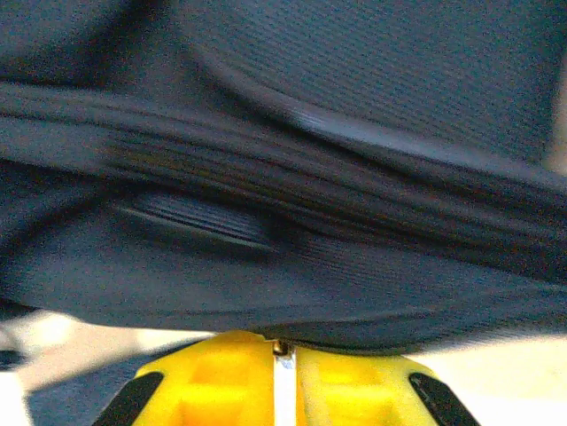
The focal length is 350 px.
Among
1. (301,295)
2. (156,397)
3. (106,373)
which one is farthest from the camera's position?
(106,373)

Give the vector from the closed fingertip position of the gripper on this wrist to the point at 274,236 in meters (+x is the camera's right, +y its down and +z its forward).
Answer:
(-0.003, -0.027, 0.003)

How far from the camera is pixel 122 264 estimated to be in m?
0.094

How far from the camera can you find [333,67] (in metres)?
0.108

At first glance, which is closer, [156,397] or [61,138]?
[156,397]

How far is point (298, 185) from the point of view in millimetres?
91

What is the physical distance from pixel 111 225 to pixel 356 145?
73 mm

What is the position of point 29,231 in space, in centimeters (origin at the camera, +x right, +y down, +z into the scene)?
(-7.0, 0.5, 9.6)

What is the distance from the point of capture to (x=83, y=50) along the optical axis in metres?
0.115

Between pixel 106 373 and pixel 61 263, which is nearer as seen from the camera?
pixel 61 263

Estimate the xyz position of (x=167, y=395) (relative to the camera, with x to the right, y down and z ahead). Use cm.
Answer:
(-1.9, 3.1, 5.8)

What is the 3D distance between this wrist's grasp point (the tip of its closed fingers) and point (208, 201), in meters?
0.043

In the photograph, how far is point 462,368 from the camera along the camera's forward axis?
14.8 centimetres

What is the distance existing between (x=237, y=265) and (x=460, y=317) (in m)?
0.056

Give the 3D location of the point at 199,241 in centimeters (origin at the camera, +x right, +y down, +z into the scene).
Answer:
(-2.3, 0.8, 9.7)

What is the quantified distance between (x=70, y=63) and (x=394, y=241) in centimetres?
11.6

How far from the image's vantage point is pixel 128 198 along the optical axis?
10.0 centimetres

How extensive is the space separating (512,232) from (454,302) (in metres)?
0.026

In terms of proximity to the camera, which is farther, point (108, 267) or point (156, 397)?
point (108, 267)

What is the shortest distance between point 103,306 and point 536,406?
173mm

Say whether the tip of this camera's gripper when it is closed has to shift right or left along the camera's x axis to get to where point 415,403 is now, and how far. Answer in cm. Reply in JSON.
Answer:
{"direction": "right", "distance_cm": 2.0}

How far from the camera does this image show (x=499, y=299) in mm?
82

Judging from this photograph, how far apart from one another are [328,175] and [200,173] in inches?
1.35

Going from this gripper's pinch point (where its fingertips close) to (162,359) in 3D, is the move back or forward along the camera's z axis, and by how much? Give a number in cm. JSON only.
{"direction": "back", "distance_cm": 2.4}

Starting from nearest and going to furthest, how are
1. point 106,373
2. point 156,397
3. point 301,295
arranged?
point 156,397, point 301,295, point 106,373

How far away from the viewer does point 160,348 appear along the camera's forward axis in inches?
6.09

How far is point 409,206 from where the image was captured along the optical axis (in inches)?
3.53
